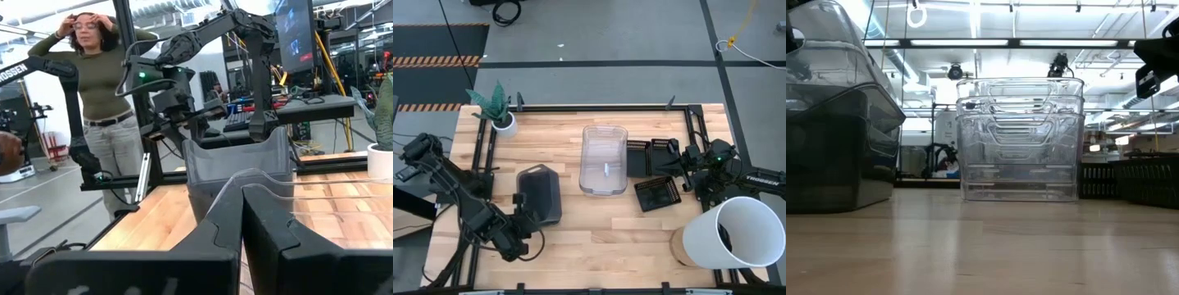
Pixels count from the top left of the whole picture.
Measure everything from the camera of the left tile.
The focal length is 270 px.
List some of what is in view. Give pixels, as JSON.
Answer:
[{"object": "person", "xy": [102, 90]}]

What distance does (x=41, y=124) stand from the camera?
415.4cm

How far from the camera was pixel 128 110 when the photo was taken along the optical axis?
1309 millimetres

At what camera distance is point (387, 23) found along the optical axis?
4081mm

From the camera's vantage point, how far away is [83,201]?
3.22 metres

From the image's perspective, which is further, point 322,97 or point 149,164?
point 322,97

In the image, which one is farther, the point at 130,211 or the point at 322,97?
the point at 322,97

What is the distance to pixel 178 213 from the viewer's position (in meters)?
0.62

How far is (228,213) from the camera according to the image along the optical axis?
0.250 feet

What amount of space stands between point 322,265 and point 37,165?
17.085 ft

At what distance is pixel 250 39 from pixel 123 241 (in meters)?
0.57

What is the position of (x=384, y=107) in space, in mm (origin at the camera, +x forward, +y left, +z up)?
(559, -422, 91)

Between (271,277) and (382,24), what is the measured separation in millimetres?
5451

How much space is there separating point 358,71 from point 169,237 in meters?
4.96

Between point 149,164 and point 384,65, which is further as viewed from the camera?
point 384,65

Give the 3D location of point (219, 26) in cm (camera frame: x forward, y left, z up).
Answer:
(62.3, -5.6, 28.5)

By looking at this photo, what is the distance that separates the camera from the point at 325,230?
44.0 centimetres

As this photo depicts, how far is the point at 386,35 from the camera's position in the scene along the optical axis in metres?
4.12
